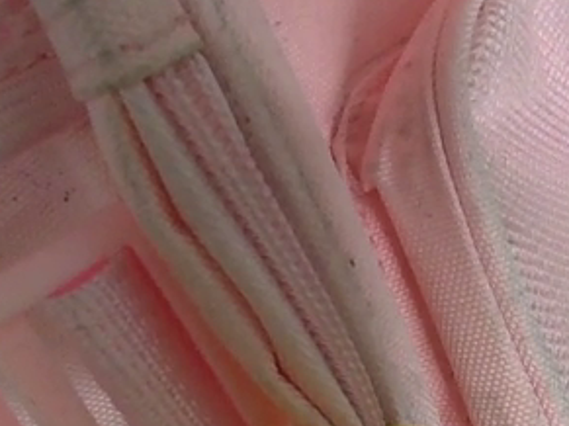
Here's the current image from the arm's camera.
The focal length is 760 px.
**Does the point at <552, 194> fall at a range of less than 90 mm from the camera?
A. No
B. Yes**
A.

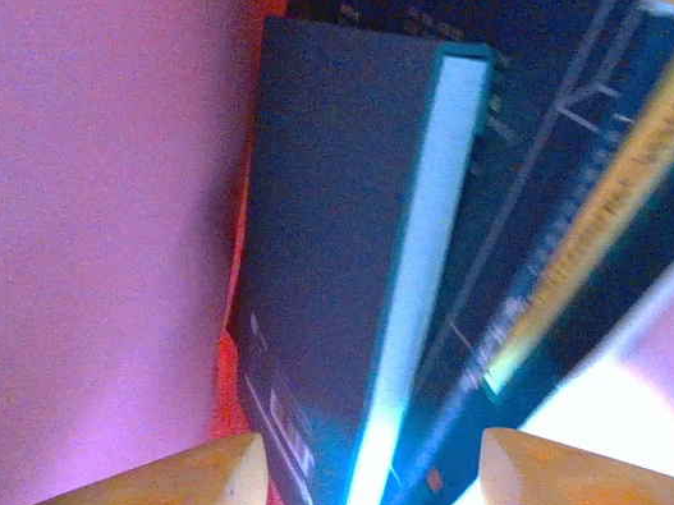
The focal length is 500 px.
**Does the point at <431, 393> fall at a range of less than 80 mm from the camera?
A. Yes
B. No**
B.

